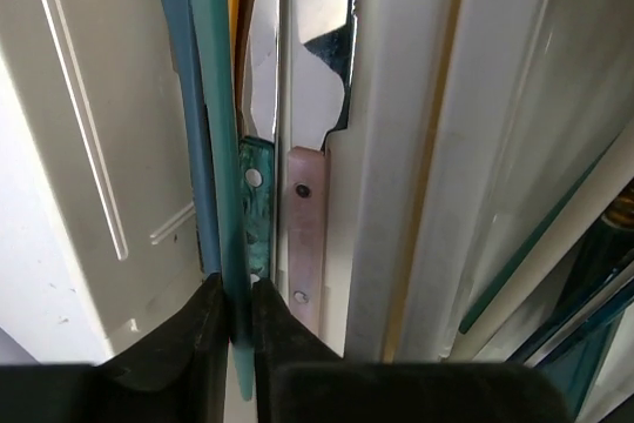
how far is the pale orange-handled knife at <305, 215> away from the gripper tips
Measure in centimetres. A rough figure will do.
~3 centimetres.
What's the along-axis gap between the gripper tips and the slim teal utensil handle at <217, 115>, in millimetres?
~16 millimetres.
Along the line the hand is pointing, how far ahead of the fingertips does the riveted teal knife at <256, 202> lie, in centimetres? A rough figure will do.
~2 centimetres.
